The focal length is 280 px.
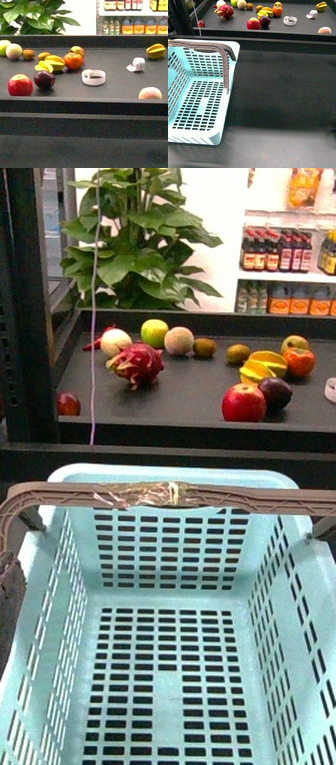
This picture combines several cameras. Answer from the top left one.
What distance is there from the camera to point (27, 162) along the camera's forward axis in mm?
742

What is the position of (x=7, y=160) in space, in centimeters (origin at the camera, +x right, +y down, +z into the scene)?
(-20.9, 20.9, 75.2)

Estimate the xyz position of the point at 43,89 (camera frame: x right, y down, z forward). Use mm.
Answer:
(-164, 25, 1134)

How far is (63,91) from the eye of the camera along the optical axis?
1.119 meters

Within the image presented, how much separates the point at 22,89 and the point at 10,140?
0.249m

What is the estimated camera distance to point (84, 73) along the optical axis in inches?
48.49

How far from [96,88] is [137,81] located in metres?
0.183

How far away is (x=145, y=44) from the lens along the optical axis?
5.103ft

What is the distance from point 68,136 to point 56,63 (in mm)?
527

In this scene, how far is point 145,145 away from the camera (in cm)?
80.1

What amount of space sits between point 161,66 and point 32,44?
2.376ft

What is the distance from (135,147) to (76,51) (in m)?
0.683

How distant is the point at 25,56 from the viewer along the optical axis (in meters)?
1.431

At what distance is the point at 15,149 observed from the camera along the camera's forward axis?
0.792 m

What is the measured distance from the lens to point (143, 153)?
76.9cm

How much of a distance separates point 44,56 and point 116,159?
2.481 feet

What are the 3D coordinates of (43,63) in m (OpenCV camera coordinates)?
(-0.183, -0.089, 1.276)

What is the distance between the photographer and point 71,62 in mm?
1309
